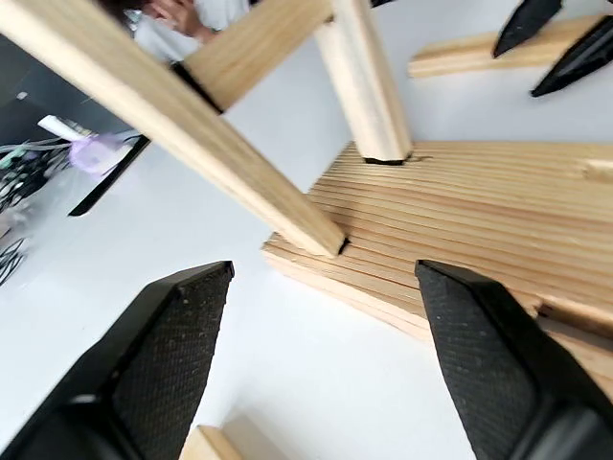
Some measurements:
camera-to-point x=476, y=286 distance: 6.8 cm
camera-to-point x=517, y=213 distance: 15.0 cm
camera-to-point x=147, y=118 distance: 11.2 cm
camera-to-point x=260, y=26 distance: 13.5 cm
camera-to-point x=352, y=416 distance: 14.2 cm
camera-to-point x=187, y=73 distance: 11.9 cm
